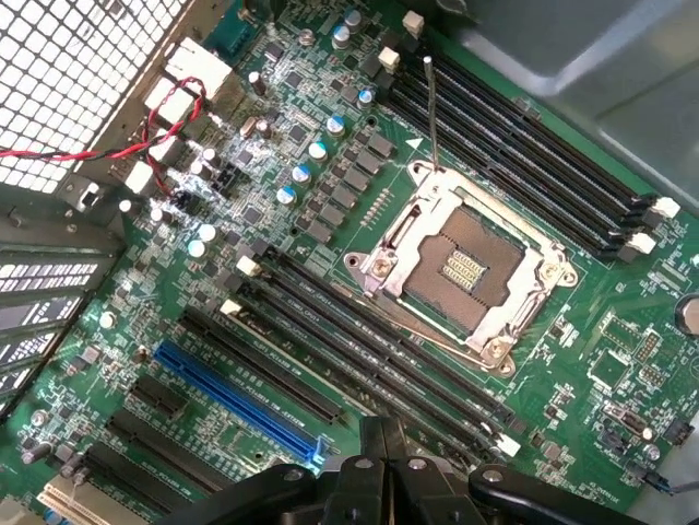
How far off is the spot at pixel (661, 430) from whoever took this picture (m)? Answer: Close to 0.220 m.
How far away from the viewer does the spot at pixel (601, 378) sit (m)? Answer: 0.219 m from the camera.
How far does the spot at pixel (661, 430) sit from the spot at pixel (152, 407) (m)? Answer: Straight line: 0.256 m.
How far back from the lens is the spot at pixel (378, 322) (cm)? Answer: The camera is 21.0 cm from the spot at pixel (378, 322).
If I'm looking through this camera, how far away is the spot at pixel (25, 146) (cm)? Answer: I'd estimate 14.6 cm.
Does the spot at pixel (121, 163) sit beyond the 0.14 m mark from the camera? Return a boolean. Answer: True
